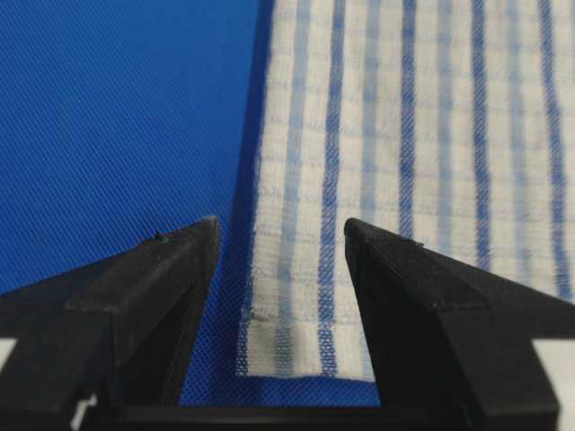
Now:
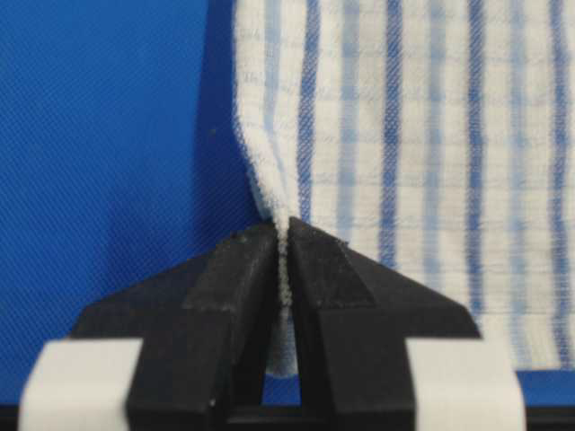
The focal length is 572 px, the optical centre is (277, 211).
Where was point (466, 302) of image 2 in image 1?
hidden
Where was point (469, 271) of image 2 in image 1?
hidden
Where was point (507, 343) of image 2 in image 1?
hidden
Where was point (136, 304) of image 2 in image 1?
on the gripper
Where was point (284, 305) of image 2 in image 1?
moved
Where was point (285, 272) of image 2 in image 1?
moved
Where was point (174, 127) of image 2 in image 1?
[217, 154]
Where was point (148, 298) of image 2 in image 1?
on the gripper
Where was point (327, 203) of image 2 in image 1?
hidden
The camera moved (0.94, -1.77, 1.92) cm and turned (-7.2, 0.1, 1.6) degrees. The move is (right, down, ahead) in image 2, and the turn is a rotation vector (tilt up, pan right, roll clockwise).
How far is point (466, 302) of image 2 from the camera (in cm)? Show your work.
In image 1: hidden, so can't triangulate
Estimated depth ≈ 17.6 cm
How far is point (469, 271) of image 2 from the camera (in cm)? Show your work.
In image 1: hidden, so can't triangulate
Estimated depth ≈ 17.7 cm
